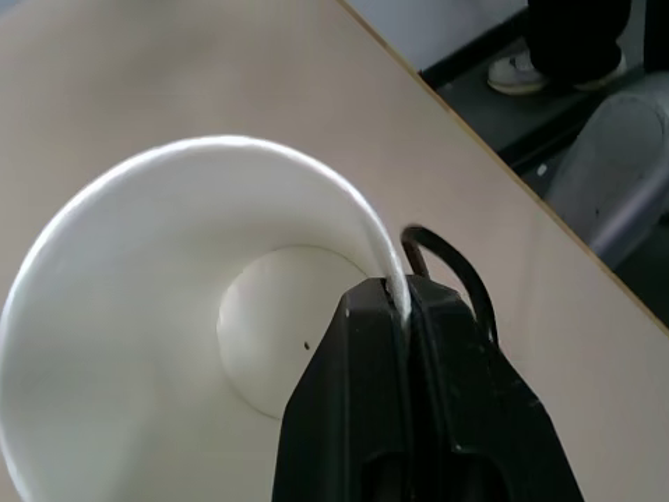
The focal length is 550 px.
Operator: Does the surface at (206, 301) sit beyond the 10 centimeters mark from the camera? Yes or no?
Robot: yes
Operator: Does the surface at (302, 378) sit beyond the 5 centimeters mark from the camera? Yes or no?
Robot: yes
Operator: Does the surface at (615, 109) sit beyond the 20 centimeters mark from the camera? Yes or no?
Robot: yes
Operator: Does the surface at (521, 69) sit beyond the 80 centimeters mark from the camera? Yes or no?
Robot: yes
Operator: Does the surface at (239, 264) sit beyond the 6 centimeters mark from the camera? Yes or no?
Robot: yes
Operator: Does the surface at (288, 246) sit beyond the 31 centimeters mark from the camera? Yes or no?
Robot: no
